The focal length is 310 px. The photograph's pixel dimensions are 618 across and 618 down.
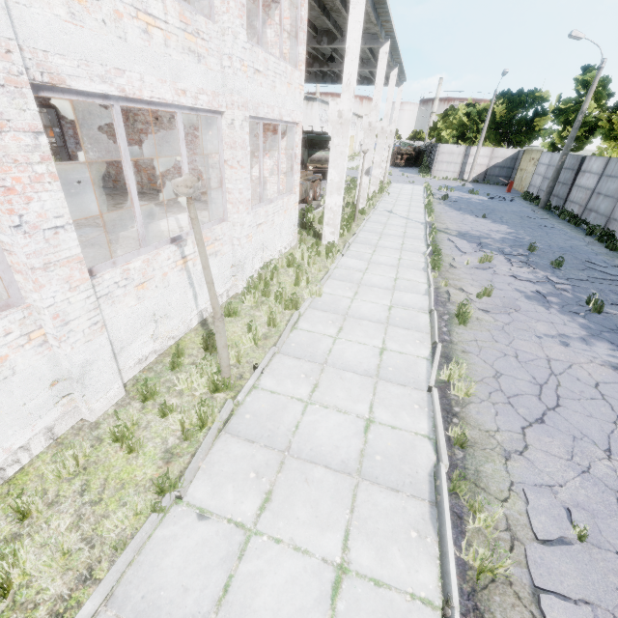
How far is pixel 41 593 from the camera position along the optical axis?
2850mm

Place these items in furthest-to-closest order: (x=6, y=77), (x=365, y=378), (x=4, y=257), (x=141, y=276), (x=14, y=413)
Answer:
(x=365, y=378) → (x=141, y=276) → (x=14, y=413) → (x=4, y=257) → (x=6, y=77)

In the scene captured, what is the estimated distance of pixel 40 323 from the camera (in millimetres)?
3709

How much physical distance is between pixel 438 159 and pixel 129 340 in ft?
136

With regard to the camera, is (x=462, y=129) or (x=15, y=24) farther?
(x=462, y=129)

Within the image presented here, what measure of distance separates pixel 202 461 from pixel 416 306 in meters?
6.26

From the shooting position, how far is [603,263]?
1266cm

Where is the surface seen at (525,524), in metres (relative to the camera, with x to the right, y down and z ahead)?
(2.56, 2.55, 3.65)

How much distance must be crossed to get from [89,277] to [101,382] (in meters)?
1.58

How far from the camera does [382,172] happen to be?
2864 cm

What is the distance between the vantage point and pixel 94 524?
3.36 meters

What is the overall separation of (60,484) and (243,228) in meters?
5.78

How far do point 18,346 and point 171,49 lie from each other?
15.4 feet

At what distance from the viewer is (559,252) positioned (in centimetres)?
1356

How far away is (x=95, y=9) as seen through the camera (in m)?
3.57

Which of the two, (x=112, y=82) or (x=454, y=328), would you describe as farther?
(x=454, y=328)

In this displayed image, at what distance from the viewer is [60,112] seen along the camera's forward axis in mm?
12562

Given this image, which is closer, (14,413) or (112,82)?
(14,413)

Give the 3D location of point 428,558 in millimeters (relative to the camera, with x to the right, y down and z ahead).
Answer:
(1269, 2655, 3287)

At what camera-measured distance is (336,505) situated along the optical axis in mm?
3695

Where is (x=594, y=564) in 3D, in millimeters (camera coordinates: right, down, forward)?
(3055, 2735, 3309)

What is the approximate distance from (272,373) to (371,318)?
3076 millimetres

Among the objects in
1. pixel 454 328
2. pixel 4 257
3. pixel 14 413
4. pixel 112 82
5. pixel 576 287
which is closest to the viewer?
pixel 4 257
